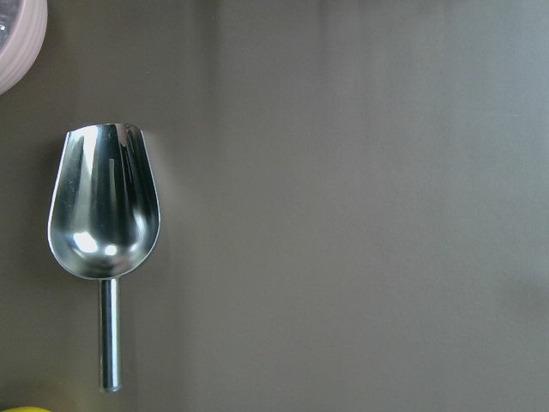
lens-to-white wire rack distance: Not in view.
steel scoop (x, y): column 104, row 206
